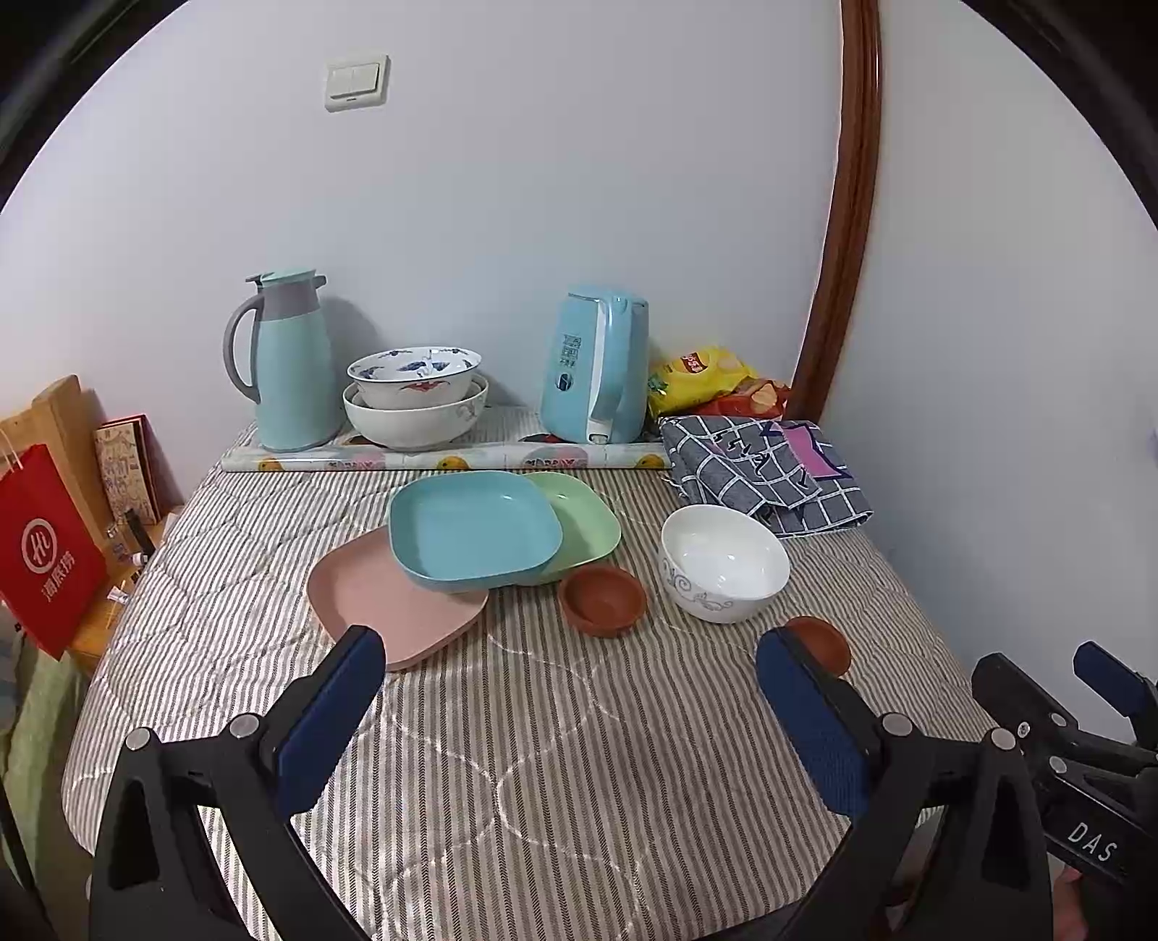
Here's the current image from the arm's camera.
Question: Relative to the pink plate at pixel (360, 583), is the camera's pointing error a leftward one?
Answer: no

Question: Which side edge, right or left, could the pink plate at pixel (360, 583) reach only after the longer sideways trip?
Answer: right

